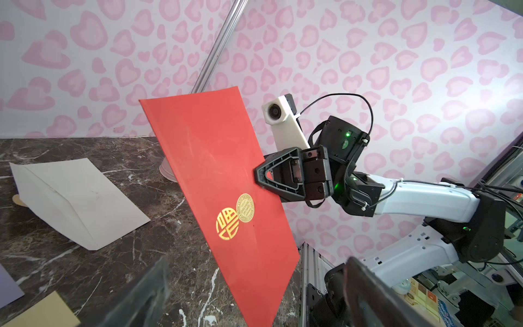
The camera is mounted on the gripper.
Is the red paper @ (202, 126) found on the right side of the jaws from the camera's view?

no

Is the gold emblem @ (227, 223) found on the right side of the jaws from the camera's view?

no

Would moving the gripper 6.4 cm in its pointing direction leave it still before the round gold seal @ (246, 203)?

yes

How far must the jaws travel forward to reach the level of the red paper?

8.7 cm

would 3 cm of forward travel leave the gripper short of the gold emblem @ (227, 223)

yes

Does the direction the gripper faces take it within 4 cm of the round gold seal @ (246, 203)?

yes

